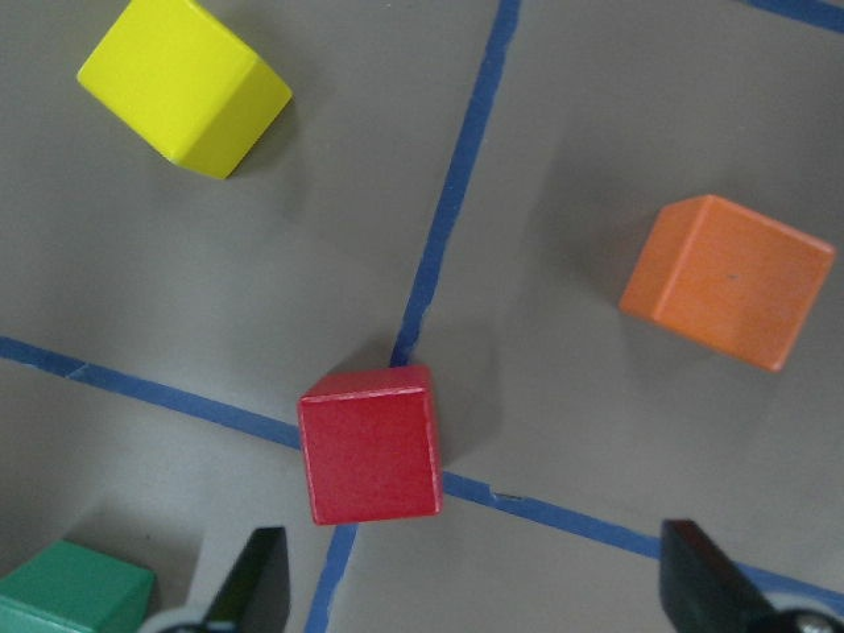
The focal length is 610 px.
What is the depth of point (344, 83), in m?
0.262
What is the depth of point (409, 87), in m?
0.262
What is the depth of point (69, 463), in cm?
28.1
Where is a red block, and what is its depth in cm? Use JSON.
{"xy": [367, 422], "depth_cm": 22.5}
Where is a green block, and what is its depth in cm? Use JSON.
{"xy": [77, 590], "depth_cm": 25.5}
